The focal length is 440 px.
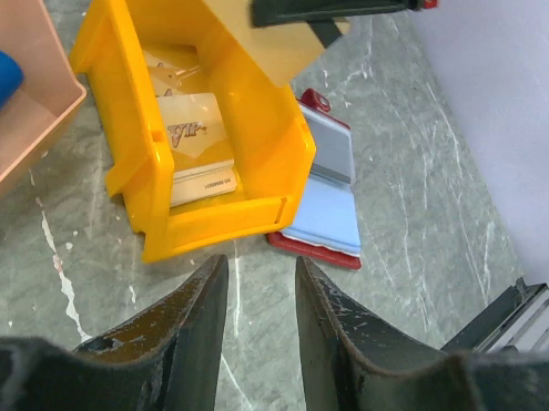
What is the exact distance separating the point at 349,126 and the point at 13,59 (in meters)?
0.327

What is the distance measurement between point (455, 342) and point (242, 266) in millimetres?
277

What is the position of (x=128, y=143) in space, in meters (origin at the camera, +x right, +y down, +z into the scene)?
(-0.089, -0.038, 0.262)

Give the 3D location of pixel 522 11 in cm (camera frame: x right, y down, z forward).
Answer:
(34.6, -27.0, 61.1)

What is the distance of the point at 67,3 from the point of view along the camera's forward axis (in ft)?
1.015

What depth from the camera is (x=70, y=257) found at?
0.824ft

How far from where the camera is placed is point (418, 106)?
1.964 ft

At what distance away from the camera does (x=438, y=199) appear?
54.5 centimetres

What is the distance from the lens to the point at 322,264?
0.378m

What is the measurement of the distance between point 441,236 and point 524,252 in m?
0.241

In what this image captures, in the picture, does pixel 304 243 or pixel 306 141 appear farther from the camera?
pixel 304 243

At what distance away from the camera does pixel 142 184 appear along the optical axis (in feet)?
0.820

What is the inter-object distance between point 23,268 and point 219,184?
0.145 metres

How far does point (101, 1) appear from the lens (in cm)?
25.9

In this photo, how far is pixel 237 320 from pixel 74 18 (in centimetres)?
24.6

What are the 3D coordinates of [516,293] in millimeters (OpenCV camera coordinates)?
(335, 122, 601)

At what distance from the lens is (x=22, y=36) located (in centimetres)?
23.1

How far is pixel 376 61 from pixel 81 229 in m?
0.444

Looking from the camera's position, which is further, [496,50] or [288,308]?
[496,50]

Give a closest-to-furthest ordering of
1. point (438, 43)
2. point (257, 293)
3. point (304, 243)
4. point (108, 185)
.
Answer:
1. point (108, 185)
2. point (257, 293)
3. point (304, 243)
4. point (438, 43)

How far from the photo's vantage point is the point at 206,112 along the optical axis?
331 millimetres

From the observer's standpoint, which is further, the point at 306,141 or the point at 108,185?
the point at 306,141

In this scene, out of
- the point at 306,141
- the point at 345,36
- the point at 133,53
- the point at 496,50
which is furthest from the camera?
the point at 496,50
